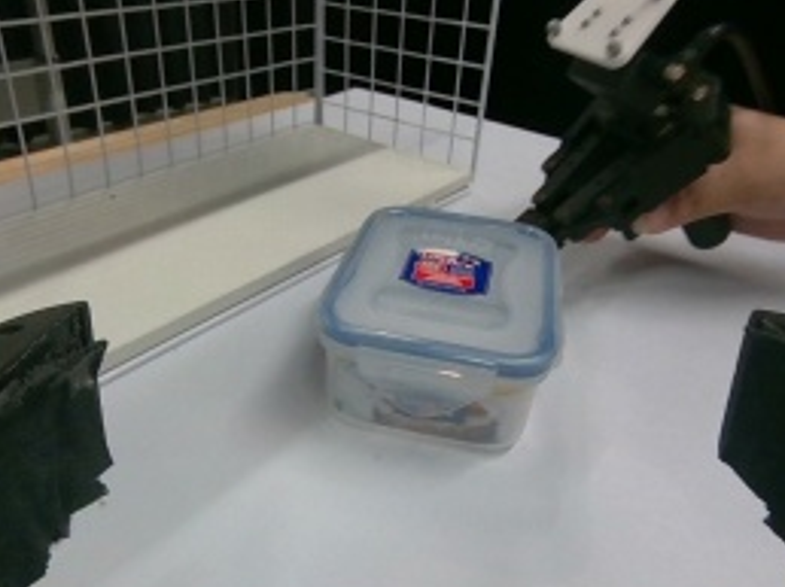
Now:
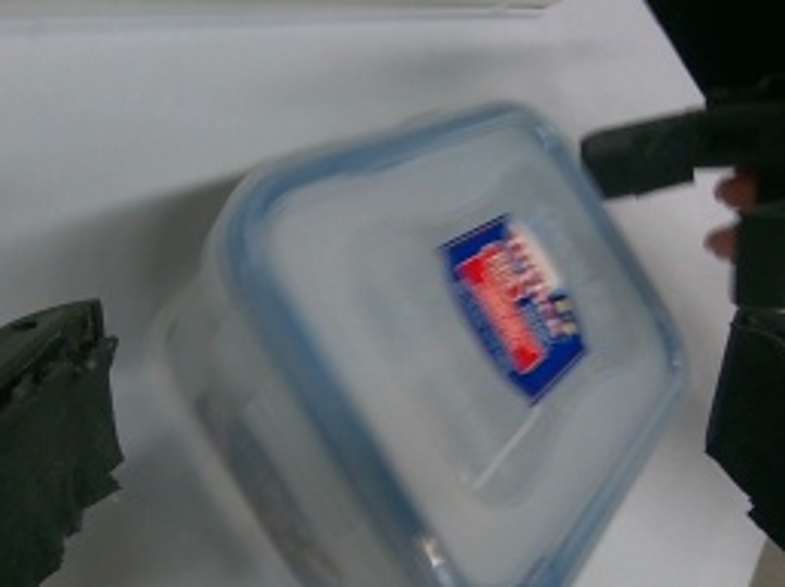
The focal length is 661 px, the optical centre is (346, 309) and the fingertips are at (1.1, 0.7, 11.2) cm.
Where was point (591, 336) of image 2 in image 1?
[489, 257]
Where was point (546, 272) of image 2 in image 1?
[447, 253]
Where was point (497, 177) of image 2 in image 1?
[396, 240]
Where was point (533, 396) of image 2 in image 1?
[483, 292]
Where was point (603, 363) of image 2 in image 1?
[504, 261]
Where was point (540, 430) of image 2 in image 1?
[496, 299]
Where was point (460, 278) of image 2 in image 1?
[417, 280]
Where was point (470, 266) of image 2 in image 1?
[416, 274]
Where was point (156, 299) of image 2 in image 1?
[319, 395]
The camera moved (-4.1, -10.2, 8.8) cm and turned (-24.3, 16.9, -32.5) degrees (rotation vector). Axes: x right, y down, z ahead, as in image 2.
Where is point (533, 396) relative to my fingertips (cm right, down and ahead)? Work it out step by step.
In image 1: (483, 292)
Lens distortion: small
Corrected for the turn = (483, 292) rotated by (24.3, -16.9, 32.5) degrees = (367, 37)
Parallax in y = 37 − 396 = -359 px
Pixels from centre = 37 − 309 = -272 px
Depth = (focal length × move down − pixels from centre × move ahead) / parallax = (661 × (-10.2) − (-272) × 8.8) / (-359) = (-6742.2 − (-2393.6)) / (-359) = -4348.6 / (-359) = 12.1 cm
Right of the camera = (x − centre x) × depth / focal length = (533 − 346) × 12.1 / 661 = 3.4 cm
Down from the camera = (y − centre y) × depth / focal length = (396 − 309) × 12.1 / 661 = 1.6 cm
Offset = (right, down, depth) − fingertips = (3.4, 1.6, 12.1) − (1.1, 0.7, 11.2) = (2.3, 0.9, 0.9) cm
Between the fingers? maybe
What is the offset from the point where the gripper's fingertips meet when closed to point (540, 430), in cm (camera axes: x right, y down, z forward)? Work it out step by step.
In image 1: (496, 299)
Lens distortion: small
Corrected for the turn = (496, 299) rotated by (24.3, -16.9, 32.5) degrees = (373, 52)
Parallax in y = 52 − 430 = -378 px
Pixels from centre = 52 − 309 = -257 px
Depth = (focal length × move down − pixels from centre × move ahead) / parallax = (661 × (-10.2) − (-257) × 8.8) / (-378) = (-6742.2 − (-2261.6)) / (-378) = -4480.6 / (-378) = 11.9 cm
Right of the camera = (x − centre x) × depth / focal length = (540 − 346) × 11.9 / 661 = 3.5 cm
Down from the camera = (y − centre y) × depth / focal length = (430 − 309) × 11.9 / 661 = 2.2 cm
Offset = (right, down, depth) − fingertips = (3.5, 2.2, 11.9) − (1.1, 0.7, 11.2) = (2.4, 1.5, 0.7) cm
Between the fingers? maybe
